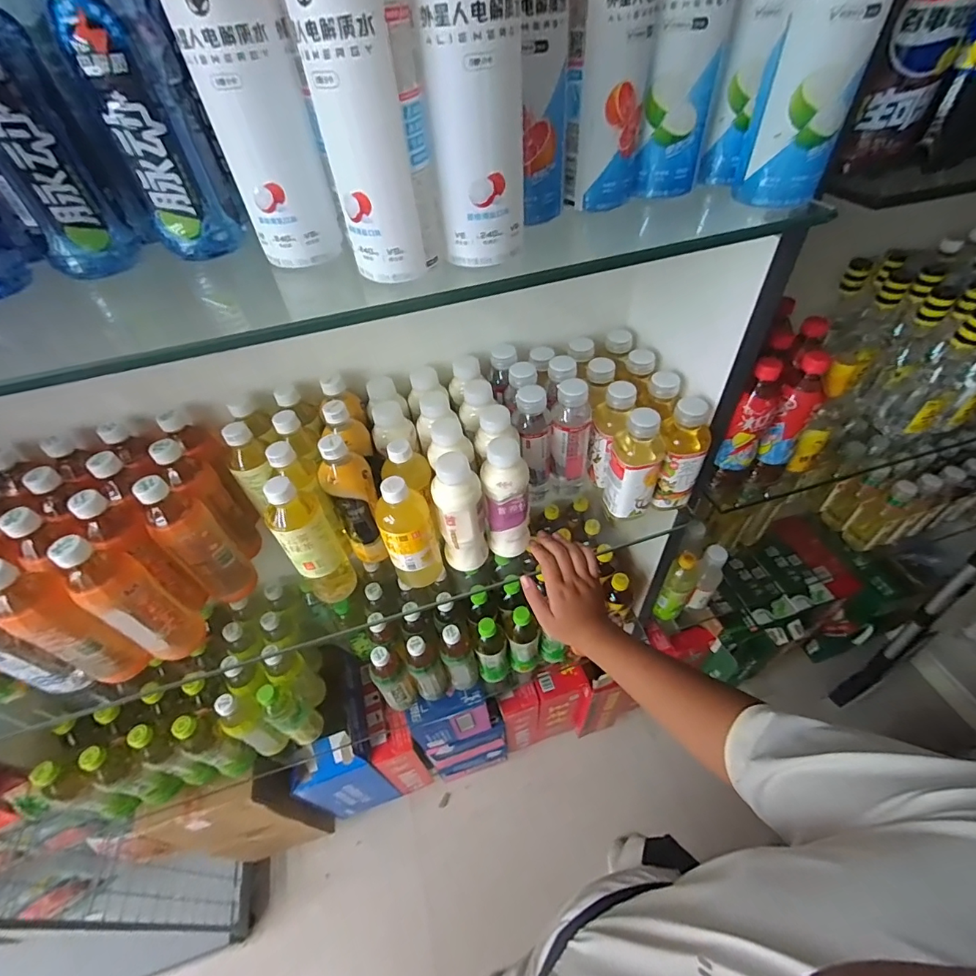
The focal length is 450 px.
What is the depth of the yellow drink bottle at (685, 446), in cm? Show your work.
Opposite edges: (691, 395), (676, 509)
Real size ~ 16.3 cm
Size in the image = sqrt((691 - 676)**2 + (509 - 395)**2) = 115 px
Distance from the camera = focal length * real size / size in the image = 450 * 16.3 / 115 = 63.8 cm
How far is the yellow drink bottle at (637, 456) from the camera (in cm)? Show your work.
Opposite edges: (644, 406), (627, 519)
Real size ~ 16.0 cm
Size in the image = sqrt((644 - 627)**2 + (519 - 406)**2) = 114 px
Distance from the camera = focal length * real size / size in the image = 450 * 16.0 / 114 = 63.2 cm
